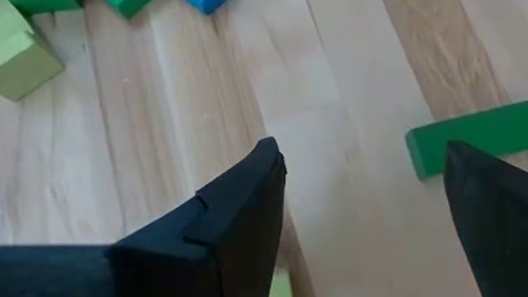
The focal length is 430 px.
Input: Suppose a toy car drives from the green bar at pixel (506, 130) straight to the photo's right side. Does it have to cross the middle of the photo?
Output: no
Input: On which side should I place a label so it sits over the green bar, right or left?
Output: right
